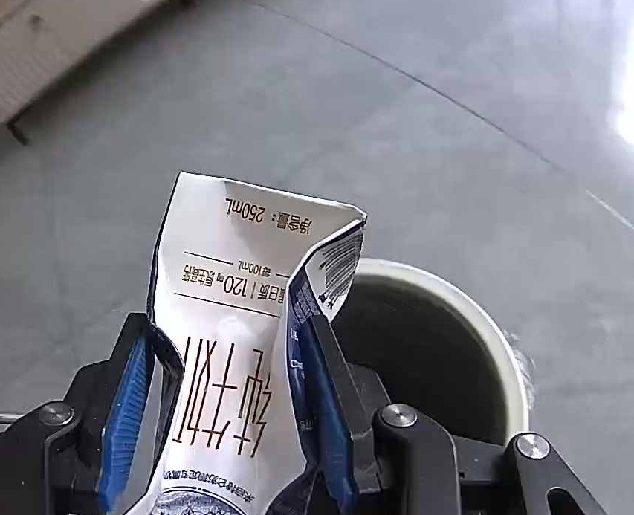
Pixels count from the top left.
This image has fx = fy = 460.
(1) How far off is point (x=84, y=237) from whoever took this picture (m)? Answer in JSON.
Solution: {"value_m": 0.879}
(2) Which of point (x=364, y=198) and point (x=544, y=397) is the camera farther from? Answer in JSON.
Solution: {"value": "point (x=364, y=198)"}
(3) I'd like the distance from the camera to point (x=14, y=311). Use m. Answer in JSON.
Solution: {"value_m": 0.836}
